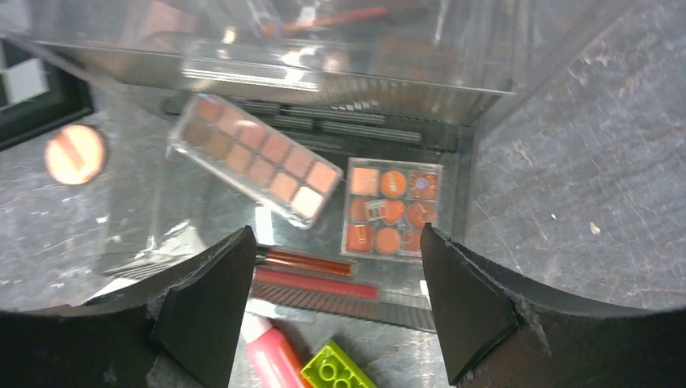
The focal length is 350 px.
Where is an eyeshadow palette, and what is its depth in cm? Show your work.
Pixel: (246, 153)
Opposite edges: (183, 111), (325, 202)
Span in the image = √((325 - 183)² + (202 - 111)²) = 169 px
Physical span ≈ 13.3 cm
Depth = focal length · physical span / span in the image = 350 · 13.3 / 169 = 27.5 cm
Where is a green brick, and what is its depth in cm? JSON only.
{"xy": [329, 371], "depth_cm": 28.4}
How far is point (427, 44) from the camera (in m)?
0.157
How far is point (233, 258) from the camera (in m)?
0.118
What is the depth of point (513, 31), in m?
0.157
